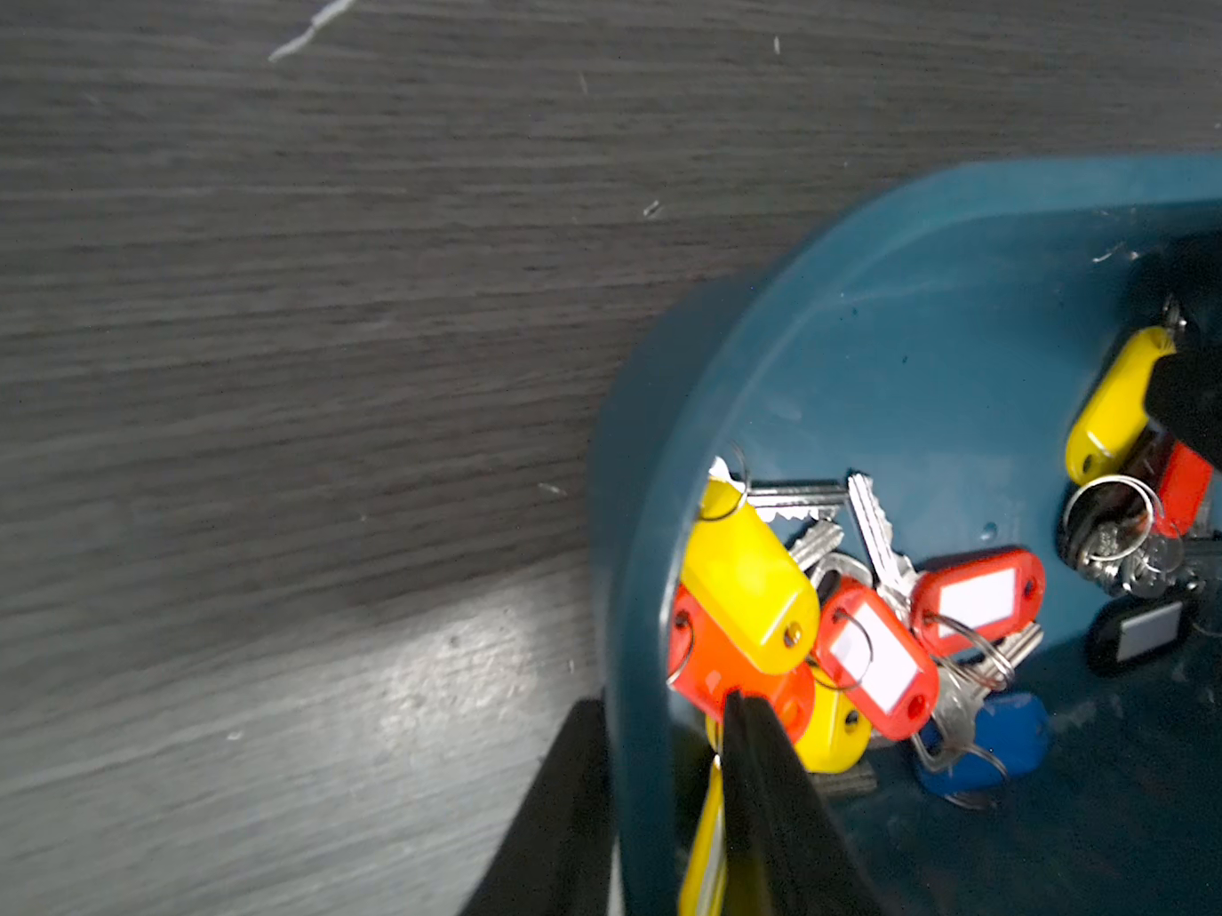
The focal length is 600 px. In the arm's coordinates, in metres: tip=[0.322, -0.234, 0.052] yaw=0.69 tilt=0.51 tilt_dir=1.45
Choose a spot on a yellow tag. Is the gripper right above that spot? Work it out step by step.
Yellow tag: at (1110, 423)
Where the gripper would land: (591, 633)
Offset right in the picture ≈ 0.139 m
Offset up in the picture ≈ 0.036 m
Picture right, in the arm's axes = (cos(yaw), sin(yaw)) = (cos(0.69), sin(0.69)) = (0.771, 0.637)
Picture up, in the arm's axes = (-sin(yaw), cos(yaw)) = (-0.637, 0.771)
Move = offset right × picture right + offset up × picture up = 0.139 × (0.771, 0.637) + 0.036 × (-0.637, 0.771) = (0.084, 0.116) m
New position = tip + move = (0.322, -0.234) + (0.084, 0.116) = (0.406, -0.118) m
Length of the move = √(0.084² + 0.116²) = 0.143 m
Lined up (within 0.02 m)? 0.143 ≥ 0.02, so no
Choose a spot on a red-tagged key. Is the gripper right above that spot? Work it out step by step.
Red-tagged key: at (873, 659)
Where the gripper would land: (591, 633)
Offset right in the picture ≈ 0.059 m
Offset up in the picture ≈ -0.009 m
Picture right, in the arm's axes = (cos(yaw), sin(yaw)) = (cos(0.69), sin(0.69)) = (0.771, 0.637)
Picture up, in the arm's axes = (-sin(yaw), cos(yaw)) = (-0.637, 0.771)
Move = offset right × picture right + offset up × picture up = 0.059 × (0.771, 0.637) + (-0.009) × (-0.637, 0.771) = (0.051, 0.031) m
New position = tip + move = (0.322, -0.234) + (0.051, 0.031) = (0.373, -0.203) m
Length of the move = √(0.051² + 0.031²) = 0.060 m
Lined up (within 0.02 m)? 0.060 ≥ 0.02, so no
